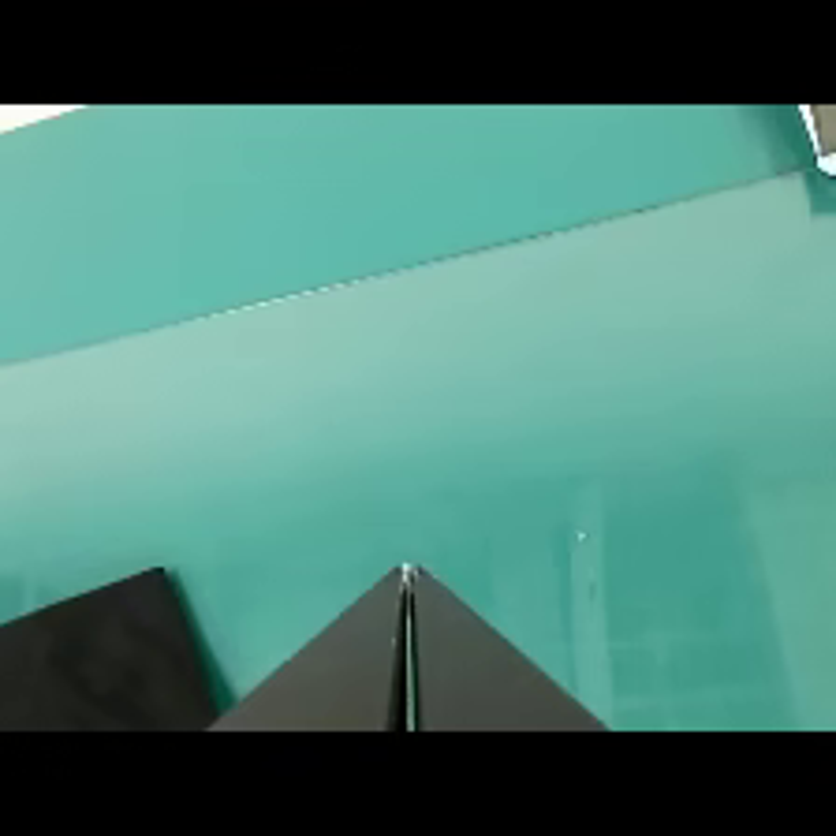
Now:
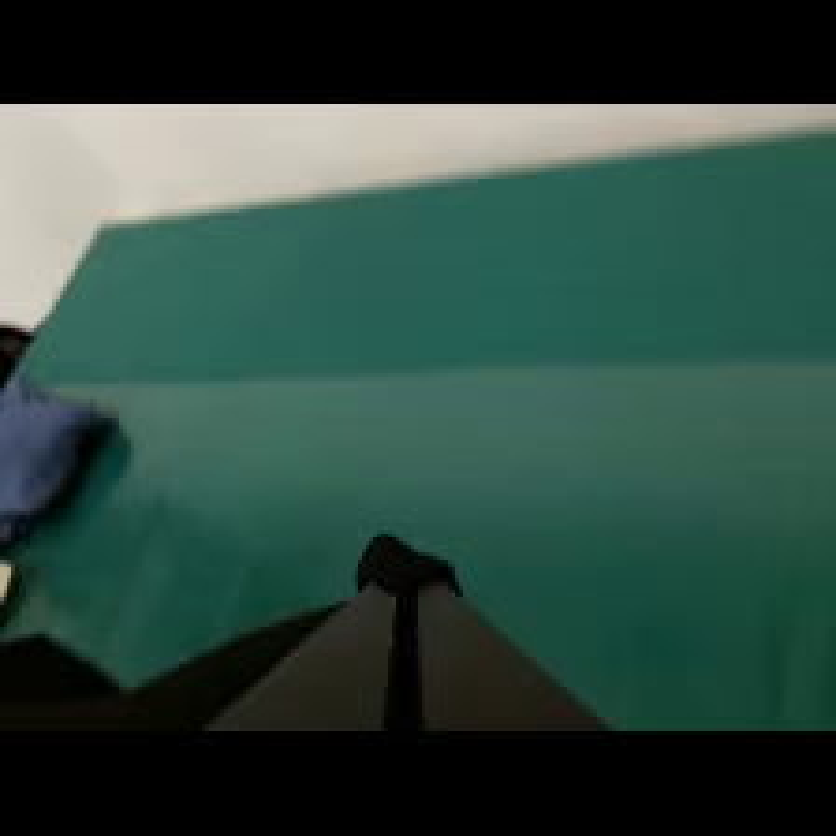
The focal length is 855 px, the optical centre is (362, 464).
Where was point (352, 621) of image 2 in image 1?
on the gripper
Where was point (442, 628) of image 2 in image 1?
on the gripper
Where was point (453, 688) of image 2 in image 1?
on the gripper
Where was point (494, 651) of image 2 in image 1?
on the gripper
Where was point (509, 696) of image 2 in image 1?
on the gripper
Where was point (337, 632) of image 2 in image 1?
on the gripper
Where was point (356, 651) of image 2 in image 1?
on the gripper
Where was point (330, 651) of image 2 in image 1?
on the gripper
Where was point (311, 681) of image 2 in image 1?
on the gripper
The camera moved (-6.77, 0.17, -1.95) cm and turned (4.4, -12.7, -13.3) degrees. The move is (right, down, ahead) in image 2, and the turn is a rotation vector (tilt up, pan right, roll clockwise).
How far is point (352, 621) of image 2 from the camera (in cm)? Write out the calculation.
Same point in image 1: it moves with the camera, so can't triangulate
Depth by eye ≈ 13.8 cm
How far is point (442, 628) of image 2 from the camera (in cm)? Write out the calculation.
Same point in image 1: it moves with the camera, so can't triangulate
Depth by eye ≈ 13.6 cm
